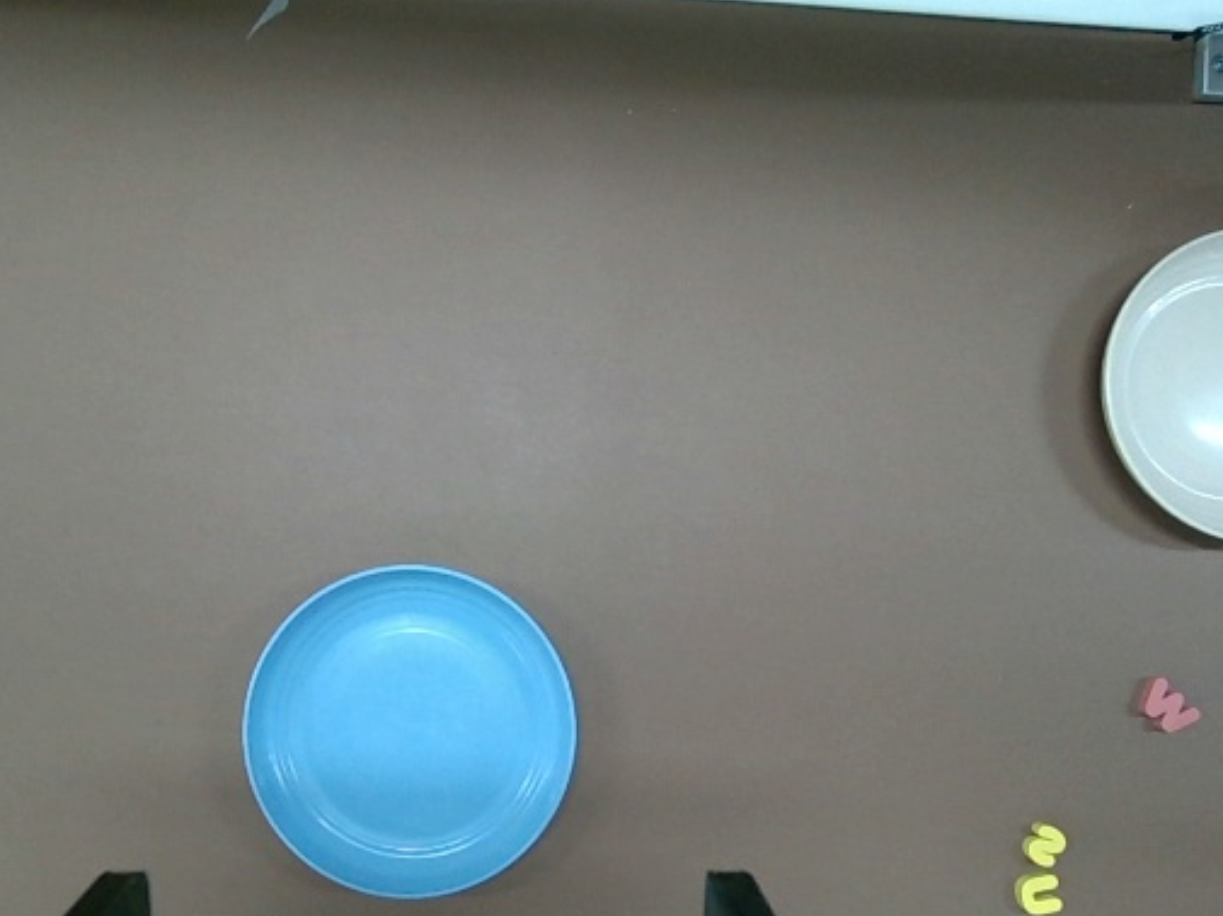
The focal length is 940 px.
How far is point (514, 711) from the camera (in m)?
0.575
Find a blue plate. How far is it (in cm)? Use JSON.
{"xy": [410, 701], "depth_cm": 57.5}
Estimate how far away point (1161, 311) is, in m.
0.584
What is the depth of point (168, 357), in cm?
58.4
